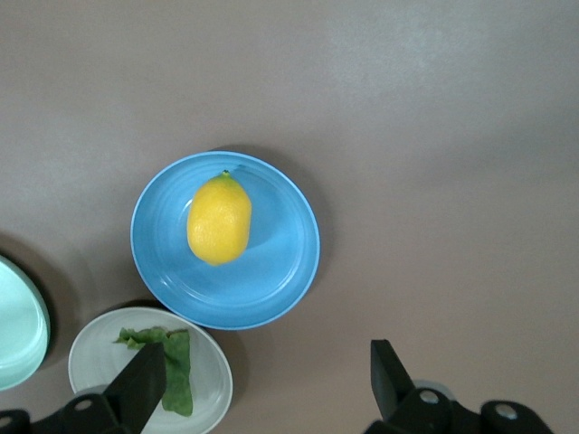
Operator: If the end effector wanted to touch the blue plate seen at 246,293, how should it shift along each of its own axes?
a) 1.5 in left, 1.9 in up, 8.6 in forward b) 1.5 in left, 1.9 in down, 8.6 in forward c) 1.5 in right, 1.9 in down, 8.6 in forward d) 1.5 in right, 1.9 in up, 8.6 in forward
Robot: b
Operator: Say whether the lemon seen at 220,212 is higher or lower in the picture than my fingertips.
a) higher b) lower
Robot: a
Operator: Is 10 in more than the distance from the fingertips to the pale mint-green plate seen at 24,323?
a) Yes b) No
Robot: b
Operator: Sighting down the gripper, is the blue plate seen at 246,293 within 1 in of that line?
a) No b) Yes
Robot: a
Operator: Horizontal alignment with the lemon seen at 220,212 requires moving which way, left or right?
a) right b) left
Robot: b
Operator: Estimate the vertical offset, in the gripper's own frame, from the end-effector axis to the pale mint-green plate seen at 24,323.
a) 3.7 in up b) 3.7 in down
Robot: b
